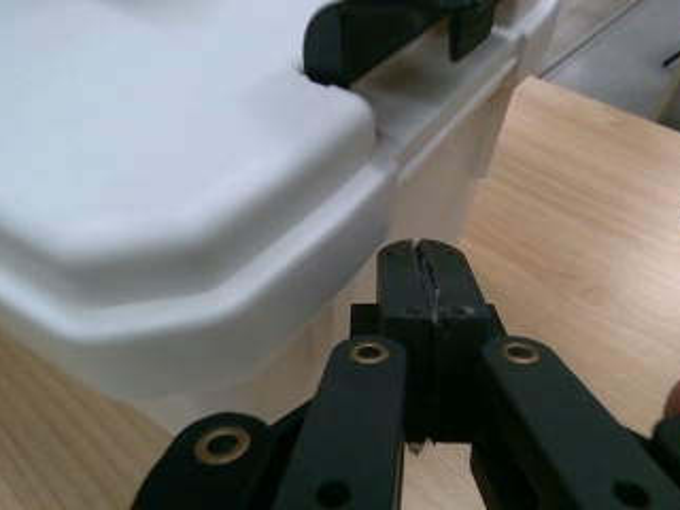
point column 472, row 404 distance to camera = 7.7 cm.
point column 243, row 307 distance from viewpoint = 9.3 cm.
less depth (point column 621, row 149 vs point column 94, row 455) = Point column 94, row 455.
estimated depth of point column 570, row 268 = 23.8 cm.
point column 32, row 417 camera distance = 19.6 cm.
point column 120, row 483 z distance from camera = 17.8 cm.
